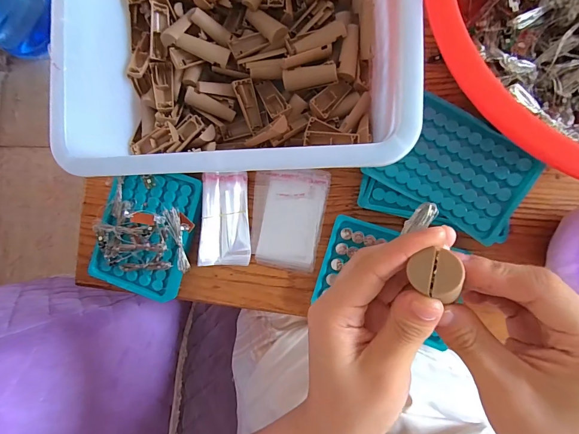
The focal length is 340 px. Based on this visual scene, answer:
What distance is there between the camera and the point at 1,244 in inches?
40.24

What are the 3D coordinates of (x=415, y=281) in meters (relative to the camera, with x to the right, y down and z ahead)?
(0.055, 0.028, 0.147)

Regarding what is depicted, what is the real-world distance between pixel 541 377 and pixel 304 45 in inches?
11.76

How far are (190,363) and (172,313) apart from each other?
88 mm

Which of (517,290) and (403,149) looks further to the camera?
(403,149)

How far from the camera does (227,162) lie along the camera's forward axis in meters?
0.248

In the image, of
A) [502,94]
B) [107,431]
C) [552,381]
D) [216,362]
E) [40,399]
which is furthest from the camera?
[216,362]

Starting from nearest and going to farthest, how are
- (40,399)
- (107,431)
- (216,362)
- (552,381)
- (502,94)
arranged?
(552,381) < (502,94) < (40,399) < (107,431) < (216,362)

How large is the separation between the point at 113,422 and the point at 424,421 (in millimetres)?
325

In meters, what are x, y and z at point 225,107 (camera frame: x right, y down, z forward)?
(-0.062, -0.107, 0.328)

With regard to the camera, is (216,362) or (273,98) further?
(216,362)

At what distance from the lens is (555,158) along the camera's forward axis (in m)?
0.211

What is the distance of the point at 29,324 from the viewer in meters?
0.313

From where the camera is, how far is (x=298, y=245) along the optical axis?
349 millimetres

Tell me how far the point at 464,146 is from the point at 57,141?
0.347 m

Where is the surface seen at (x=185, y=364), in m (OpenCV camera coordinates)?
(-0.151, 0.214, 0.487)

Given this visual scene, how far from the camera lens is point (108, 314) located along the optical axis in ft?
1.228

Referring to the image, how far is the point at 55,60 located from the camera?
0.267 metres

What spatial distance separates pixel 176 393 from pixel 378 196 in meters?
0.397

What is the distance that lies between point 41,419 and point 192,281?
0.171 meters

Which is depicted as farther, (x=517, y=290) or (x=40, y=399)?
(x=40, y=399)

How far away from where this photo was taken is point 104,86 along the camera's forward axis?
0.300 meters

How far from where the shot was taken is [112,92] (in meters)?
0.307
